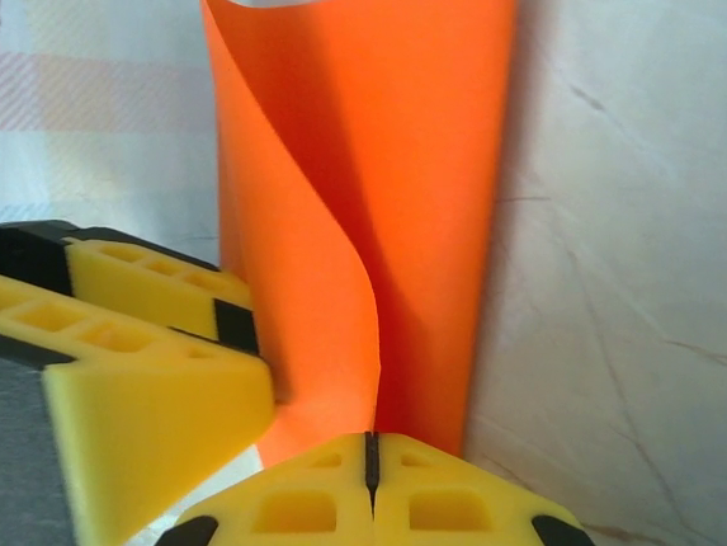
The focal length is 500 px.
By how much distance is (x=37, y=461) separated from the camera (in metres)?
0.077

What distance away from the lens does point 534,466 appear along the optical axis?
8.0 centimetres

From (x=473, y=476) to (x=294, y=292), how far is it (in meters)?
0.049

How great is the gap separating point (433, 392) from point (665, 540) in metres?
0.039

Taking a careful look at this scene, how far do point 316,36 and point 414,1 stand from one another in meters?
0.025

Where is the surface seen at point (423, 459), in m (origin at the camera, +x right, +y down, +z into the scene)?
(0.009, 0.030, 0.079)

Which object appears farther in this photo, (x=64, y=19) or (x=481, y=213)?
(x=64, y=19)

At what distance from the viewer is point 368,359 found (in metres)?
0.095

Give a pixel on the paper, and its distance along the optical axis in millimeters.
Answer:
[385, 158], 86 millimeters

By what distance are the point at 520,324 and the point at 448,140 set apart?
0.100ft

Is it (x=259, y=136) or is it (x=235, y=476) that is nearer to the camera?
(x=259, y=136)

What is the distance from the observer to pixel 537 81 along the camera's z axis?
0.068 metres

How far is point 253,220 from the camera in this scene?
106mm

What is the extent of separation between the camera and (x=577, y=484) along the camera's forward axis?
0.075m

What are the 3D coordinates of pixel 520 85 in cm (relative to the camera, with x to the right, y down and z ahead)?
(2.2, -2.7, 7.0)

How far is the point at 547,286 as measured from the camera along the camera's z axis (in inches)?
2.87

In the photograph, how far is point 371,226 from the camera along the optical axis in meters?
0.091

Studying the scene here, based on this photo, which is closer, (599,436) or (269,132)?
(599,436)
